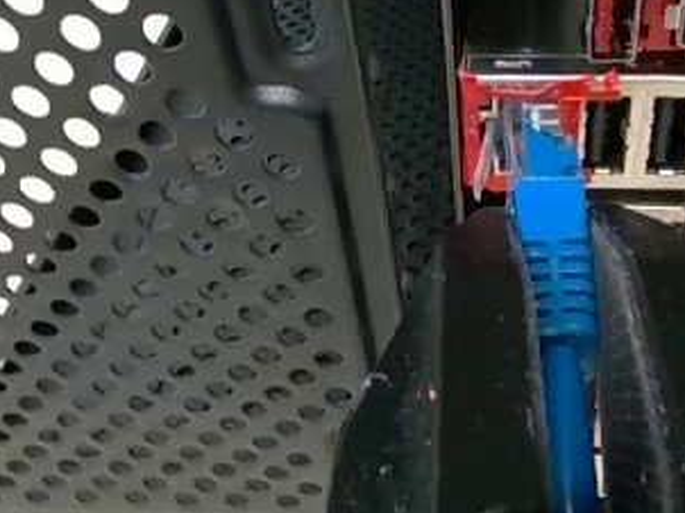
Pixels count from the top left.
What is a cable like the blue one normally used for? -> Connecting devices to a network
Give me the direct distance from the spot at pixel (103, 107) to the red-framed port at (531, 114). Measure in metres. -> approx 0.056m
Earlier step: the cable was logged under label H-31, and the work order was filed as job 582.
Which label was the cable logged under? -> The cable was logged under label H-31.
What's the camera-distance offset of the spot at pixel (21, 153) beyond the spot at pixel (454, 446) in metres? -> My estimate is 0.065m.
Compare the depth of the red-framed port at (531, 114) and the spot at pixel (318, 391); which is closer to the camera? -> The red-framed port at (531, 114) is closest.
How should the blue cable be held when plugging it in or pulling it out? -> By the plug, not the cord
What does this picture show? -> A dark gripper holds a blue cable by its plug at a red-edged port, beside a dark metal panel full of holes.
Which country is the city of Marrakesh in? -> Morocco
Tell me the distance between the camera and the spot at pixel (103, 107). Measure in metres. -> Depth: 0.119m.
